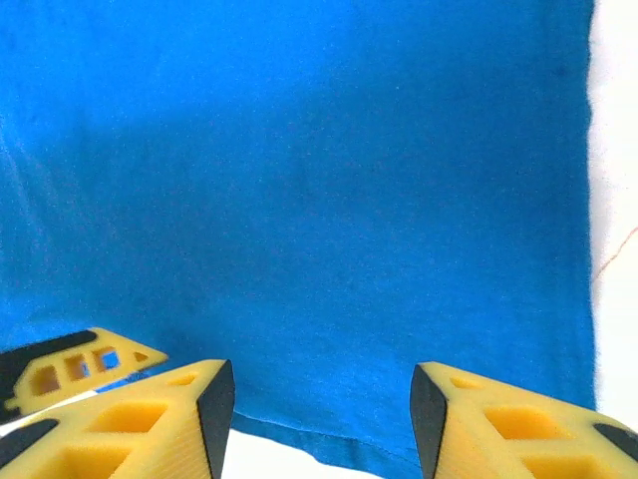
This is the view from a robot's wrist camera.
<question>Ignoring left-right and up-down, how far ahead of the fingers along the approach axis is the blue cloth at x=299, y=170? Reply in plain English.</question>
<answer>Only counting the approach direction, the blue cloth at x=299, y=170 is forward of the fingertip plane by 4.5in.</answer>
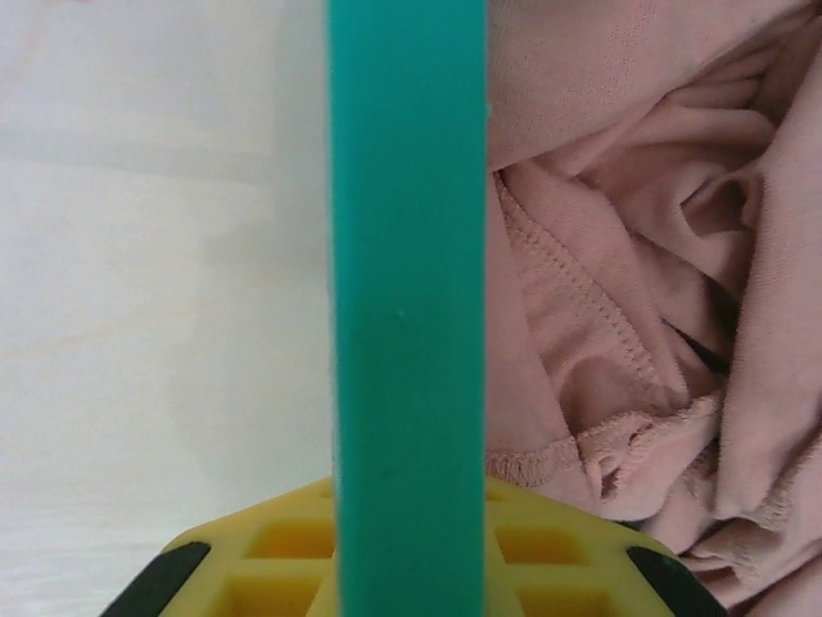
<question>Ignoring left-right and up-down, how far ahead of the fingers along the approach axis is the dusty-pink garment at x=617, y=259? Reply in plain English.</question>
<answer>Only counting the approach direction, the dusty-pink garment at x=617, y=259 is forward of the fingertip plane by 2.2in.</answer>
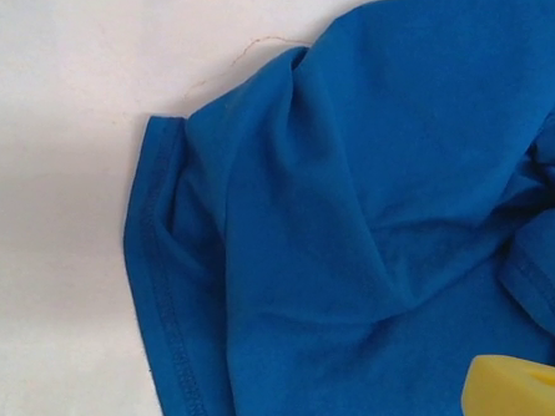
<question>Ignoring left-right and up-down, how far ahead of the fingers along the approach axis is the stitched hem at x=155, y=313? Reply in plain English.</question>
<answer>Only counting the approach direction, the stitched hem at x=155, y=313 is forward of the fingertip plane by 4.4in.</answer>
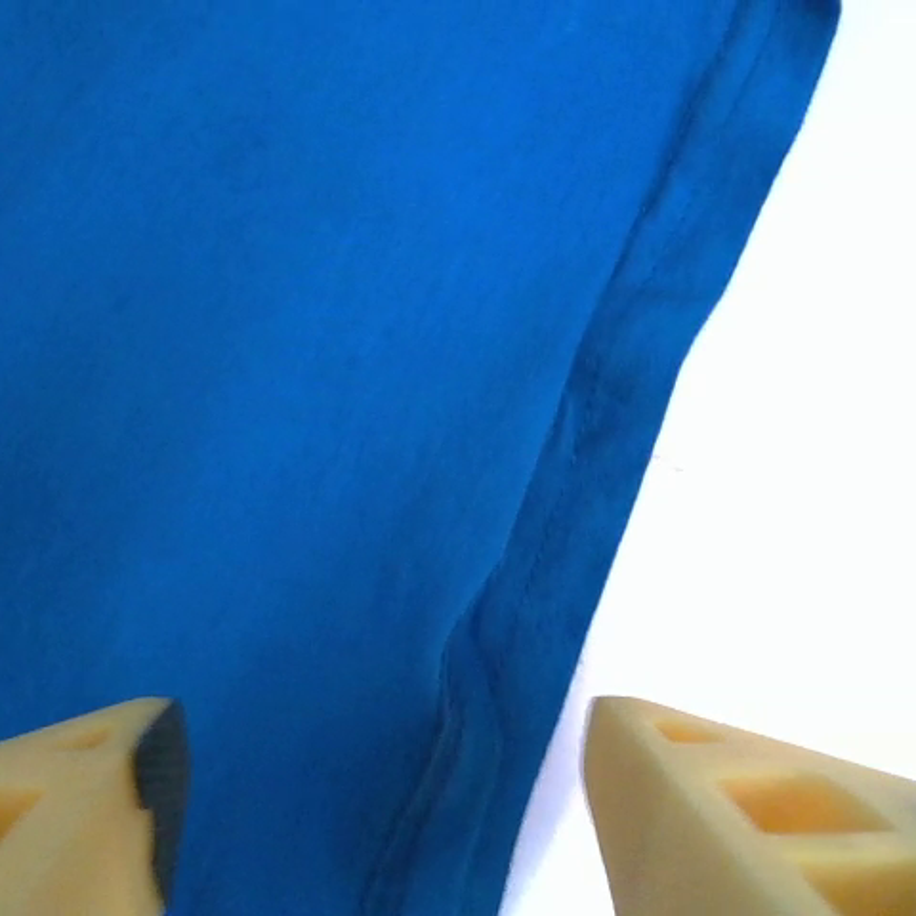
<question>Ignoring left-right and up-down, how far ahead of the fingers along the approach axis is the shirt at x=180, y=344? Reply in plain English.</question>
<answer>Only counting the approach direction, the shirt at x=180, y=344 is forward of the fingertip plane by 2.2in.</answer>
